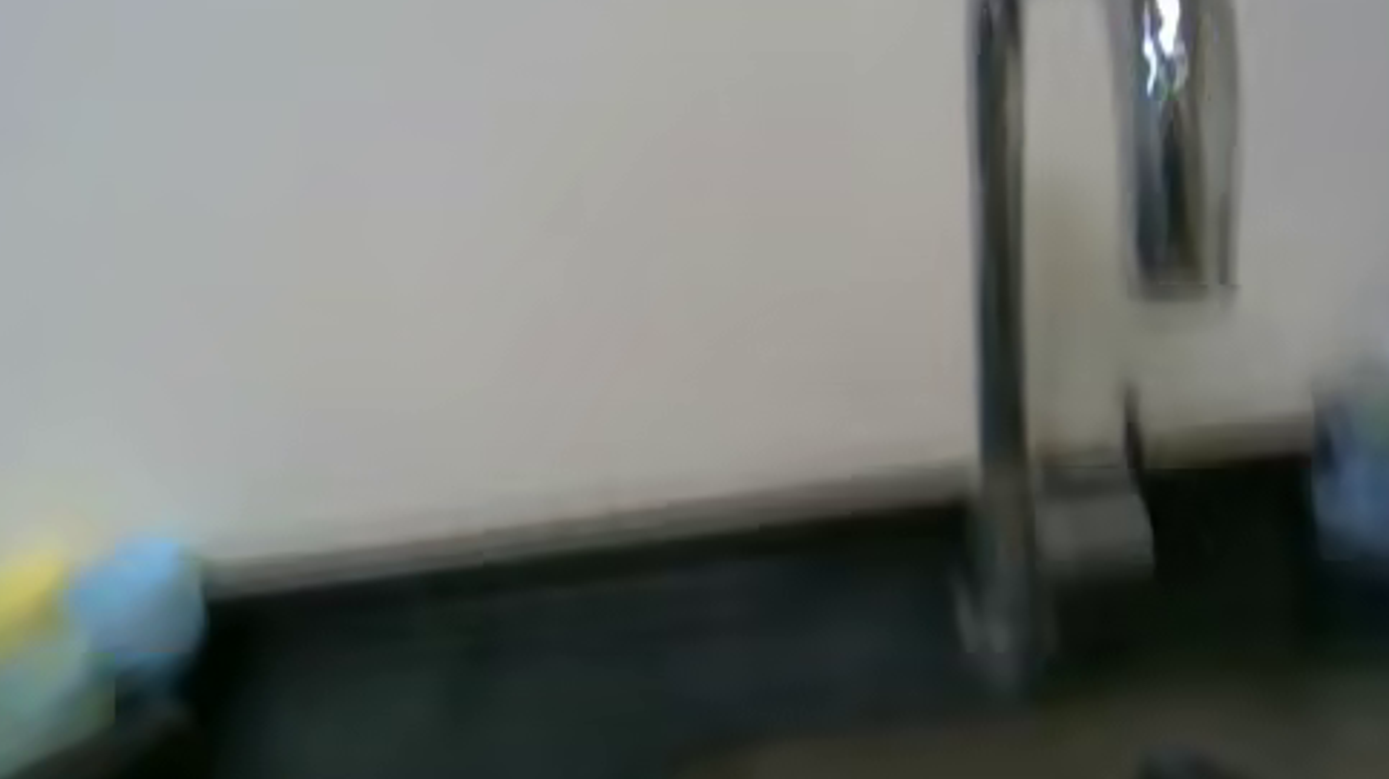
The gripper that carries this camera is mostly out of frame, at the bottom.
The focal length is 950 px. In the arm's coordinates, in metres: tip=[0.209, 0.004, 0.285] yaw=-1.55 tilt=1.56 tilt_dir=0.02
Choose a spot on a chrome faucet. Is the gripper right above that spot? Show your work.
Chrome faucet: at (1180, 93)
Going straight down, the gripper lands: below the picture
Offset right in the picture ≈ 0.139 m
Offset up in the picture ≈ 0.197 m
Picture right, in the arm's axes = (cos(yaw), sin(yaw)) = (cos(-1.55), sin(-1.55)) = (0.021, -1.000)
Picture up, in the arm's axes = (-sin(yaw), cos(yaw)) = (1.000, 0.021)
Move = offset right × picture right + offset up × picture up = 0.139 × (0.021, -1.000) + 0.197 × (1.000, 0.021) = (0.200, -0.135) m
Goal = tip + move = (0.209, 0.004) + (0.200, -0.135) = (0.409, -0.131) m
Length of the move = √(0.200² + (-0.135)²) = 0.241 m
Lined up (within 0.02 m)? 0.241 ≥ 0.02, so no
